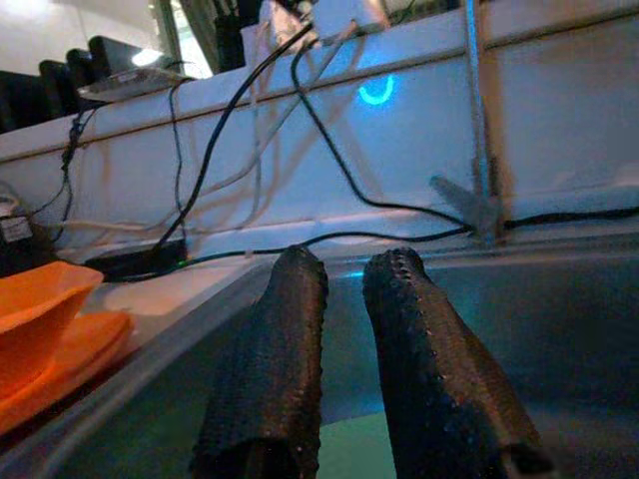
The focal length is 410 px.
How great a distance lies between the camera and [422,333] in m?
0.067

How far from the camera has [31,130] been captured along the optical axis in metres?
0.583

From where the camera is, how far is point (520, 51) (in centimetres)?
38.6

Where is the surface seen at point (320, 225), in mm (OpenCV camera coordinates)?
(1, -10, 491)

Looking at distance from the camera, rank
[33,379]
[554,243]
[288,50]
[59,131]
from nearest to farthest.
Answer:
[33,379]
[554,243]
[288,50]
[59,131]

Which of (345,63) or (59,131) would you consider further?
(59,131)

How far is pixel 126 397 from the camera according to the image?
8.81 inches

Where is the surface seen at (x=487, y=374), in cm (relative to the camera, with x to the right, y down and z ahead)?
(2.6, 2.2, 6.1)

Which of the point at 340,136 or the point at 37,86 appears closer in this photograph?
the point at 340,136

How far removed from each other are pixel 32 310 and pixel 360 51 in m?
0.376

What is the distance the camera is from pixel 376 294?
0.283 feet

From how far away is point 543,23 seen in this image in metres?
0.370

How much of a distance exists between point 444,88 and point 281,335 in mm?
409

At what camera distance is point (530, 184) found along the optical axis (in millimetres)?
415

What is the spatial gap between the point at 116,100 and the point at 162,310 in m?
0.318

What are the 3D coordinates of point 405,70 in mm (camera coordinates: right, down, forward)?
(92, -175, 424)

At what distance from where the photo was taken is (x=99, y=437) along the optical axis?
8.01 inches

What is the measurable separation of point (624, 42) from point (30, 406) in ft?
1.762

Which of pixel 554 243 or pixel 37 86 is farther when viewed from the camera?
pixel 37 86

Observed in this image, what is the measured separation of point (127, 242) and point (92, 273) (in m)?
0.269

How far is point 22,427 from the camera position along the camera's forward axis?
7.94 inches

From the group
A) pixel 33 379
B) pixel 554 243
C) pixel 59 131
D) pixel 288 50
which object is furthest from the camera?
pixel 59 131

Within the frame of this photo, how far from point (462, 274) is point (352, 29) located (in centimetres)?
26.9
